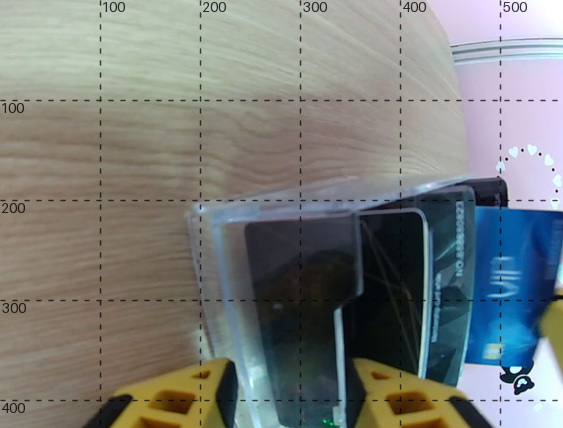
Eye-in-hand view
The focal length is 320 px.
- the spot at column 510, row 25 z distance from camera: 37.5cm.
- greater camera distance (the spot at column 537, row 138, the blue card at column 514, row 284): The spot at column 537, row 138.
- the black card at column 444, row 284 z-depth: 9.8cm.
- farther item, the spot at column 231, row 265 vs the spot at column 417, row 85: The spot at column 417, row 85.
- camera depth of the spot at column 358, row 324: 8.7cm.
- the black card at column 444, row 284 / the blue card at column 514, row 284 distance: 4.0cm.
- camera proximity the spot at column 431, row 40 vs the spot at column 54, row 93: The spot at column 54, row 93.
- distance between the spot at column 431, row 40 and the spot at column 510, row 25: 25.8cm.
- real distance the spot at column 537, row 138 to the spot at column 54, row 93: 71.3cm.
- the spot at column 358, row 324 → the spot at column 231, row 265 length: 4.3cm.
